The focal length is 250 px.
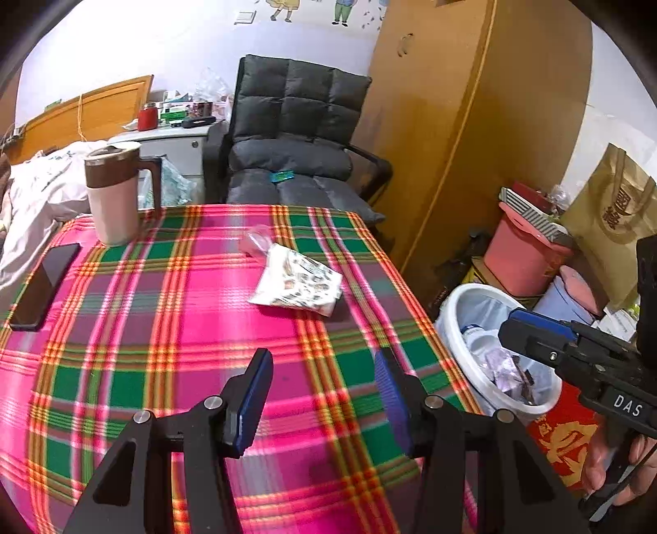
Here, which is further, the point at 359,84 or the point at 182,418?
the point at 359,84

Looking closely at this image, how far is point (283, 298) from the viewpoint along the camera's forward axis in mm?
245

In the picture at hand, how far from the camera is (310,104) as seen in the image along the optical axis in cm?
63.9

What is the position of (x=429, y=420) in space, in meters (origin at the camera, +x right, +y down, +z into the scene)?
(0.034, 0.044, 0.070)

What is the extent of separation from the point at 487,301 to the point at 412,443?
41.0 cm

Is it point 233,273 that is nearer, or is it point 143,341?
point 143,341

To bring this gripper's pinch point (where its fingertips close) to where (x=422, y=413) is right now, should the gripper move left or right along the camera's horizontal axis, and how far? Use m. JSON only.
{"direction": "right", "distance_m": 0.033}

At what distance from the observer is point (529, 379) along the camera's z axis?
0.25 m

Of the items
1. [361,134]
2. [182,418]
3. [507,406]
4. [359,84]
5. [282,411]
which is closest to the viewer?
[182,418]

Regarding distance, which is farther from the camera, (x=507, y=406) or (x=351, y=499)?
(x=507, y=406)

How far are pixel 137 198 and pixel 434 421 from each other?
1.297ft

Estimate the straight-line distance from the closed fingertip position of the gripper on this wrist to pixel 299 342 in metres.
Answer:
0.10

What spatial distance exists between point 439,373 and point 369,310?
106mm

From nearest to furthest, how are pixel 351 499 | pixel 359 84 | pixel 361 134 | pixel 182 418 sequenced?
pixel 182 418 → pixel 351 499 → pixel 359 84 → pixel 361 134

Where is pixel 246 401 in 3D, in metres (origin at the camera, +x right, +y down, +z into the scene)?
(-0.027, 0.039, 0.078)

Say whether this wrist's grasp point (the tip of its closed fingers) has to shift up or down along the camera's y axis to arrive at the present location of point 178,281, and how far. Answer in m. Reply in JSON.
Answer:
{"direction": "up", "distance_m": 0.042}

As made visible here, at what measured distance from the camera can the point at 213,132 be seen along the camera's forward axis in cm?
63.5

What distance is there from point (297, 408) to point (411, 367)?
120mm

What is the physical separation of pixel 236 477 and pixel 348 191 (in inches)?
28.25

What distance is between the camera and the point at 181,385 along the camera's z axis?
0.557 feet

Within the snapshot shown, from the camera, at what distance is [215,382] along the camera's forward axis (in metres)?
0.18

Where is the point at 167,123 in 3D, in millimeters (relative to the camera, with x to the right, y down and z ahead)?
(-586, -607, 647)

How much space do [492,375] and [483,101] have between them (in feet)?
1.90

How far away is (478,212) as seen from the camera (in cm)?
60.6

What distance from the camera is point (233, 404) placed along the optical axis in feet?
0.25

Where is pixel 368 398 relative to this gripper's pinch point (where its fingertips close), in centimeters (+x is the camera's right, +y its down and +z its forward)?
(3.7, 6.1, 7.1)

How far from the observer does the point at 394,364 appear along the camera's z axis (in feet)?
0.34
